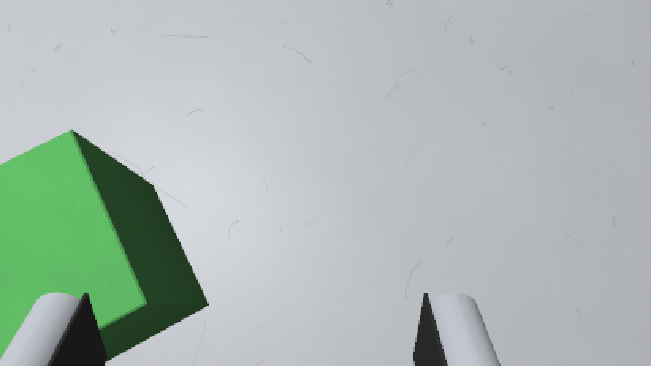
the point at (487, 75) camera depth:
0.20m
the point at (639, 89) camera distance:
0.20m
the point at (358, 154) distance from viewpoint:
0.20m
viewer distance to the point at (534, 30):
0.21m
